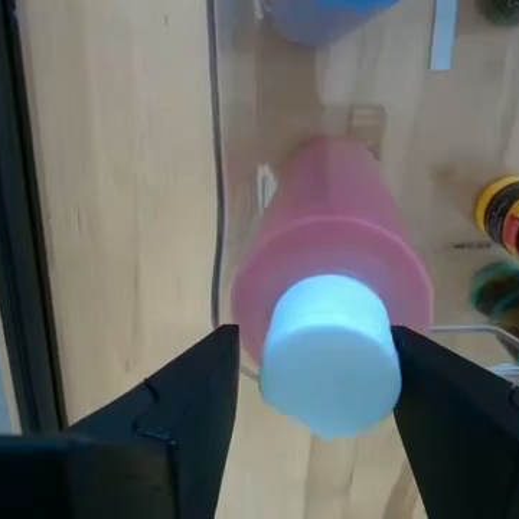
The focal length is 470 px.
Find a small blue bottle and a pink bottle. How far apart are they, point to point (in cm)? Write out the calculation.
Small blue bottle: at (313, 26), depth ≈ 21.3 cm
Pink bottle: at (332, 283), depth ≈ 10.0 cm
Offset across the image ≈ 11.3 cm
Depth offset = 21.3 − 10.0 = 11.3 cm
Total distance = √(offset across the image² + depth offset²) = √(11.3² + 11.3²) = 16.0 cm
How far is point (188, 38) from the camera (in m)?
0.22
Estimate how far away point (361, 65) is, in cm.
21.9
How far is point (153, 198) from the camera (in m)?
0.24
